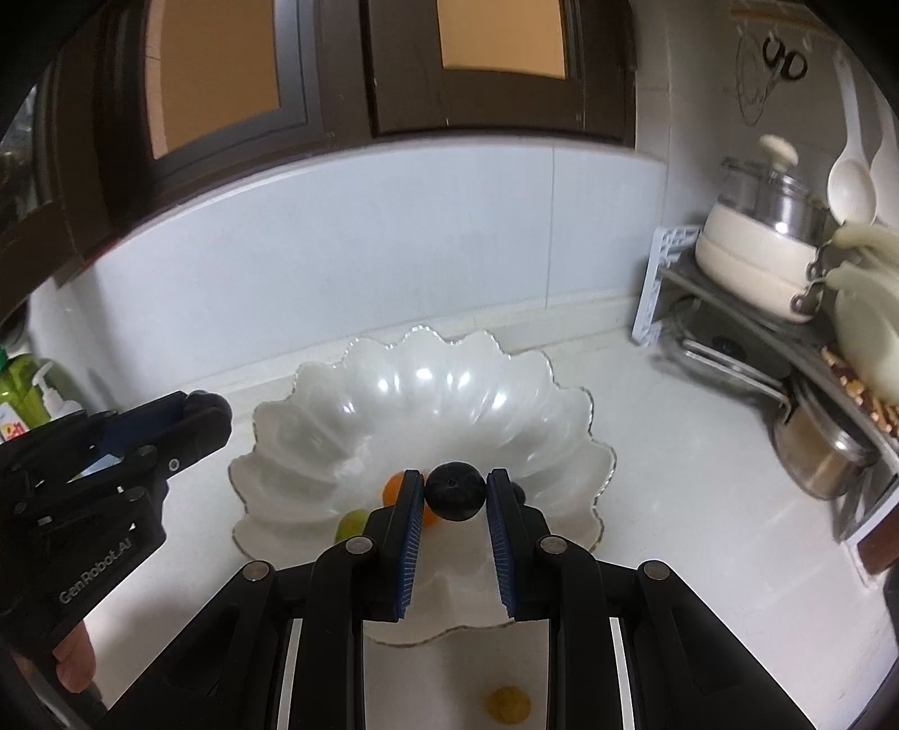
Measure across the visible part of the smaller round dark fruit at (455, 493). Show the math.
Real span ≈ 2.2 cm
Endpoints: (455, 461), (455, 521)
Apparent span = 521 − 461 = 60 px
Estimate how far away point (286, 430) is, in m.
0.281
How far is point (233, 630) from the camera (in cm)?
4.7
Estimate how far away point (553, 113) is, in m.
0.312
